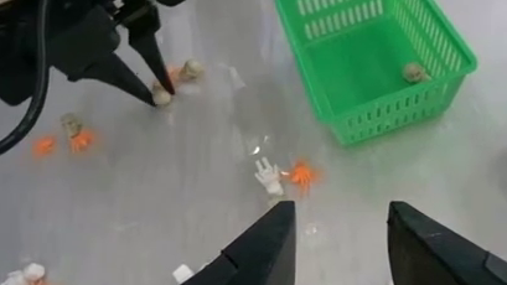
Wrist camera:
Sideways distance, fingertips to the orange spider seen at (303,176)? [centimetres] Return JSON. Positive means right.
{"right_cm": -1.8}
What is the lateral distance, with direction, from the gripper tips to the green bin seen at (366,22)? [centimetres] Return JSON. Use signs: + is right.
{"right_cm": 4.0}
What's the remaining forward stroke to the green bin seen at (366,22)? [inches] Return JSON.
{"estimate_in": 12.0}
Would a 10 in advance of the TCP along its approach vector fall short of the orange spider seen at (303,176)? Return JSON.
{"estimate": false}
